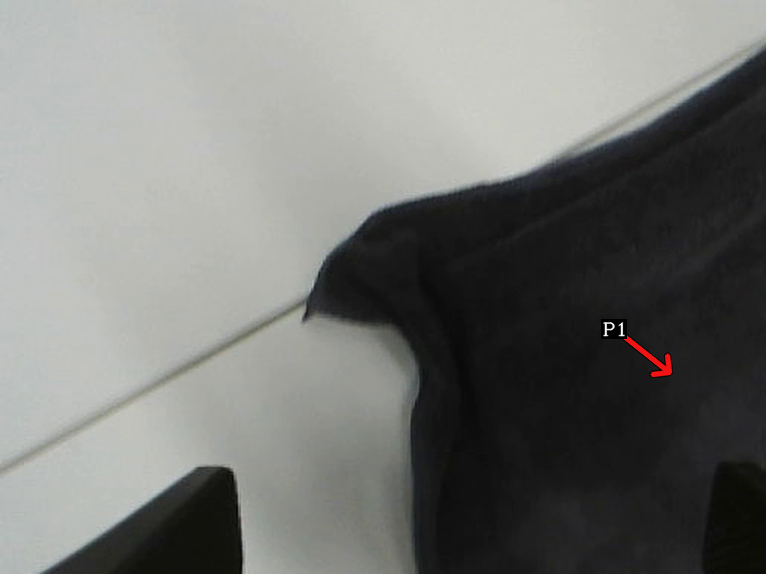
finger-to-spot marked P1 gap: 6.4 in.
